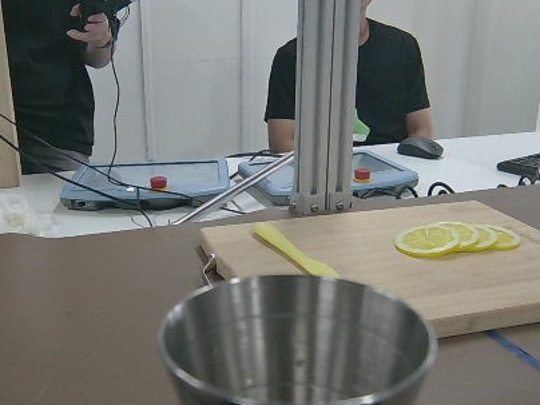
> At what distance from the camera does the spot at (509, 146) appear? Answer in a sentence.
From where the picture was taken, the spot at (509, 146) is about 154 centimetres away.
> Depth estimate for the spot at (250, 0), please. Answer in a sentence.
In this image, the depth of the spot at (250, 0) is roughly 257 centimetres.
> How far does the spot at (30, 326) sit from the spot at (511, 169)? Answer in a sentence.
From the spot at (511, 169) to the spot at (30, 326) it is 109 centimetres.
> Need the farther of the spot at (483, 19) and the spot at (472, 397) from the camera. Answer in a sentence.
Out of the spot at (483, 19) and the spot at (472, 397), the one further from the camera is the spot at (483, 19).
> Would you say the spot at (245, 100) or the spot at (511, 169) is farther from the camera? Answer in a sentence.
Checking the spot at (245, 100) against the spot at (511, 169), the farther from the camera turns out to be the spot at (245, 100).
